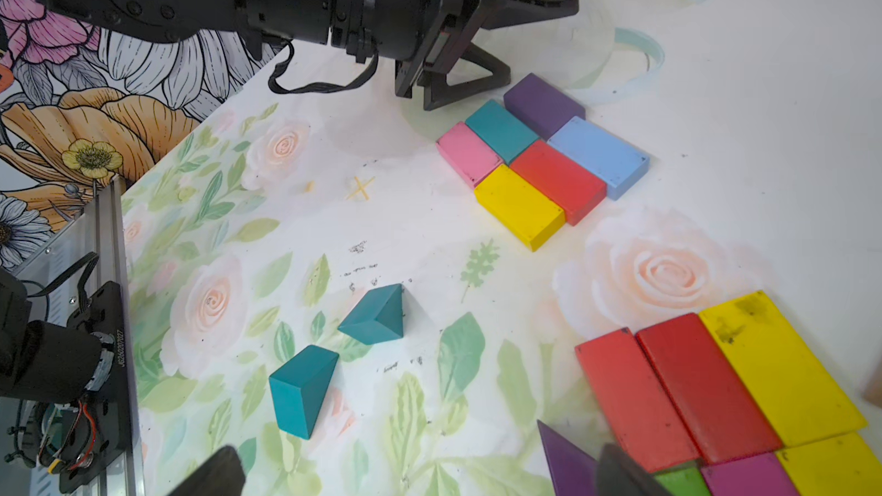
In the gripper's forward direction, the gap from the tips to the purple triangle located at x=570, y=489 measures 4.1 cm.
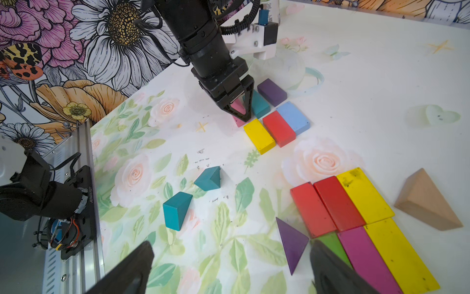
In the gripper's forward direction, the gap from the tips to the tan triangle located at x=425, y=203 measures 6.6 cm.
